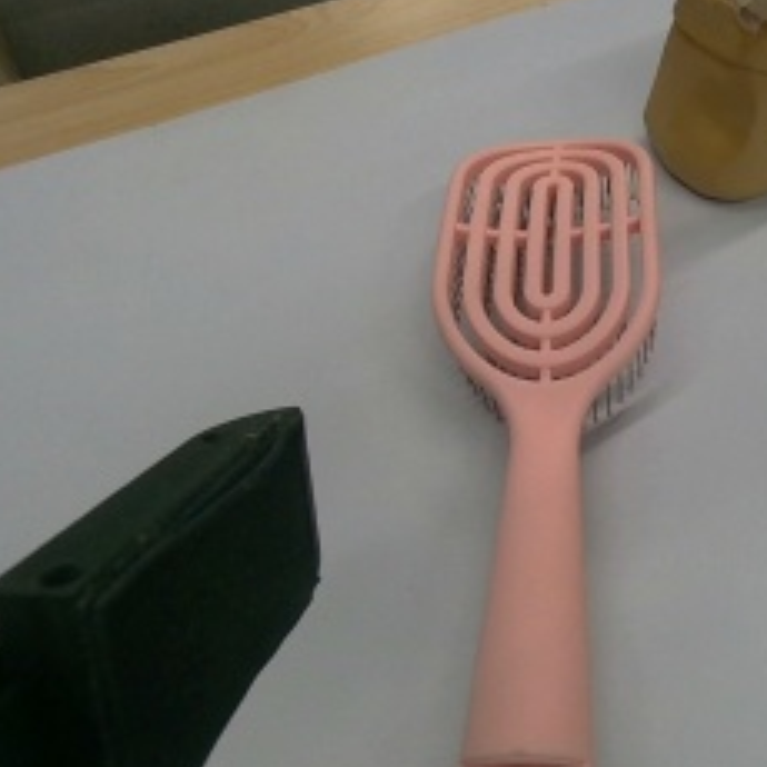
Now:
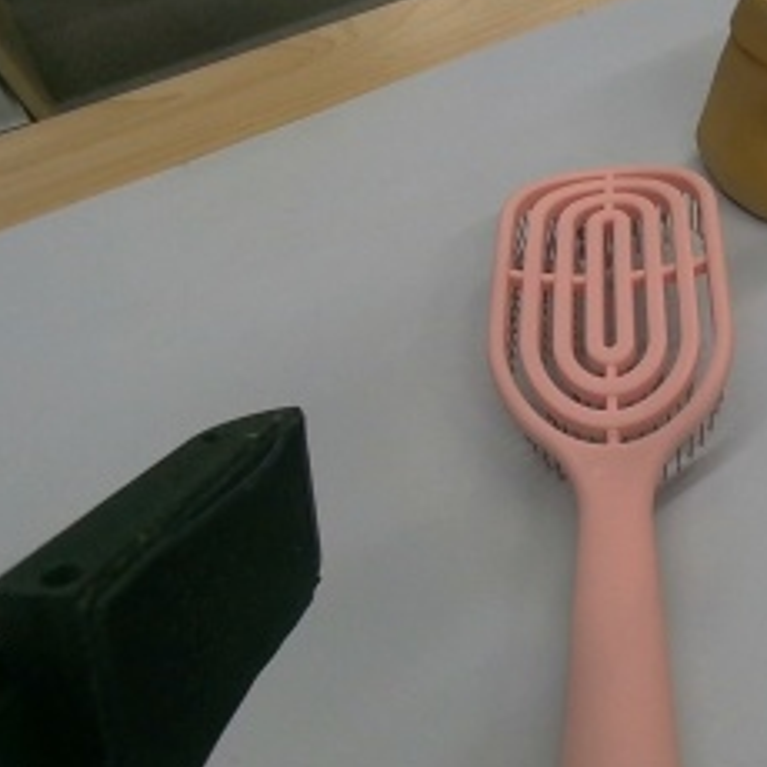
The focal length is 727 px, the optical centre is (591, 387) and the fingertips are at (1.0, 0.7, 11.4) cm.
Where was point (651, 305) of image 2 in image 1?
[587, 258]
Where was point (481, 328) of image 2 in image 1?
[430, 280]
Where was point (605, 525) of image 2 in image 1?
[532, 458]
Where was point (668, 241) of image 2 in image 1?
[606, 203]
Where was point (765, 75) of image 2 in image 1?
[703, 57]
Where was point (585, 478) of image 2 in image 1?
[517, 413]
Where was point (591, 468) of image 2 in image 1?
[524, 403]
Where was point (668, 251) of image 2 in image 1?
[606, 212]
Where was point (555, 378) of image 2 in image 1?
[494, 322]
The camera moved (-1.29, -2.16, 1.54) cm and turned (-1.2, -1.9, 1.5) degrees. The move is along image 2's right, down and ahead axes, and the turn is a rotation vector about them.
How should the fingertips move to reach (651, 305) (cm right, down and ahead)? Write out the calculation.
Match in image 1: (587, 258)
Lens distortion: small
With the camera's turn undone = (587, 258) rotated by (1.2, 1.9, -1.5) degrees = (608, 242)
Shift in y = 242 - 305 = -63 px
Pixels from centre = 242 - 387 = -145 px
Depth = (focal length * move down - pixels from centre * move ahead) / shift = (727 * (-2.16) - (-145) * 1.54) / (-63) = (-1570.32 - (-223.3)) / (-63) = -1347.02 / (-63) = 21.4 cm
Right of the camera = (x - centre x) * depth / focal length = (651 - 591) * 21.4 / 727 = 1.8 cm
Down from the camera = (y - centre y) * depth / focal length = (305 - 387) * 21.4 / 727 = -2.4 cm
Offset = (right, down, depth) - fingertips = (1.8, -2.4, 21.4) - (1.0, 0.7, 11.4) = (0.8, -3.1, 10.0) cm
Would the fingertips close on that exact spot? no
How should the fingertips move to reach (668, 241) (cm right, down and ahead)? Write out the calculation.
Match in image 1: (606, 203)
Lens distortion: small
With the camera's turn undone = (606, 203) rotated by (1.2, 1.9, -1.5) degrees = (625, 186)
Shift in y = 186 - 241 = -55 px
Pixels from centre = 186 - 387 = -201 px
Depth = (focal length * move down - pixels from centre * move ahead) / shift = (727 * (-2.16) - (-201) * 1.54) / (-55) = (-1570.32 - (-309.54)) / (-55) = -1260.78 / (-55) = 22.9 cm
Right of the camera = (x - centre x) * depth / focal length = (668 - 591) * 22.9 / 727 = 2.4 cm
Down from the camera = (y - centre y) * depth / focal length = (241 - 387) * 22.9 / 727 = -4.6 cm
Offset = (right, down, depth) - fingertips = (2.4, -4.6, 22.9) - (1.0, 0.7, 11.4) = (1.4, -5.3, 11.5) cm
Would the fingertips close on that exact spot? no
